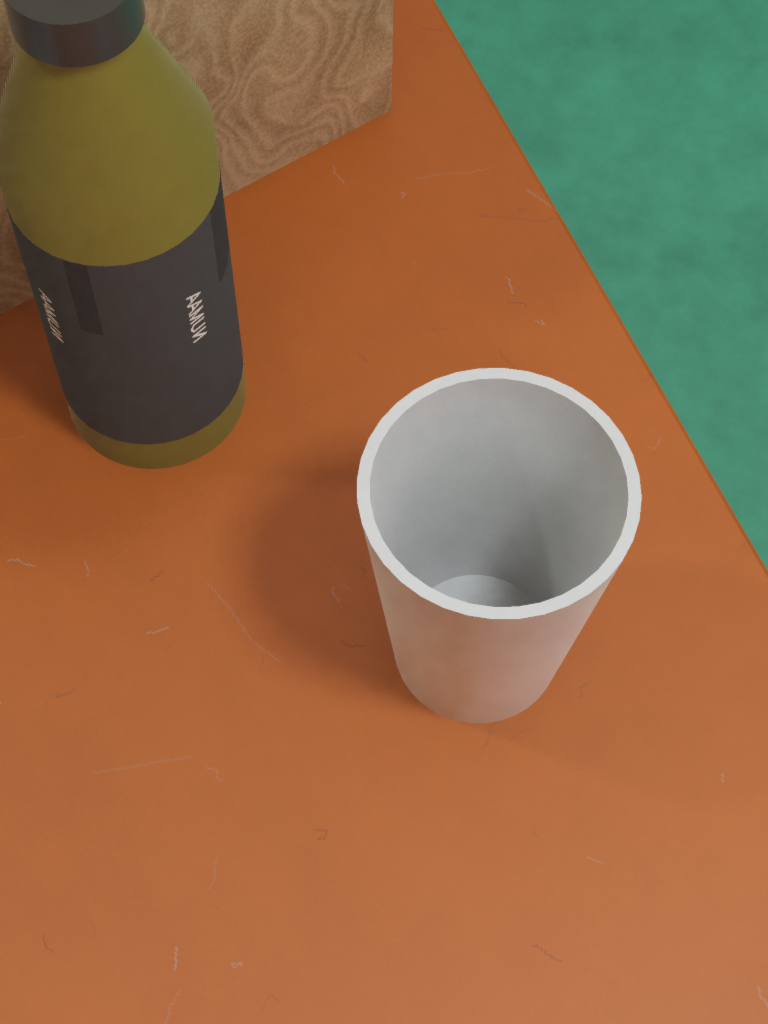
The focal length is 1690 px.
the surface at (179, 655)–the cup at (493, 533) distance: 0.09 meters.
depth reading for the surface at (21, 241): 0.42 meters.
nearest to cam (the surface at (309, 57)|the bottle at (122, 229)): The bottle at (122, 229).
the surface at (132, 95) to the bottle at (122, 229) dist: 0.03 meters.
the cup at (493, 533) range from camera: 0.47 meters.
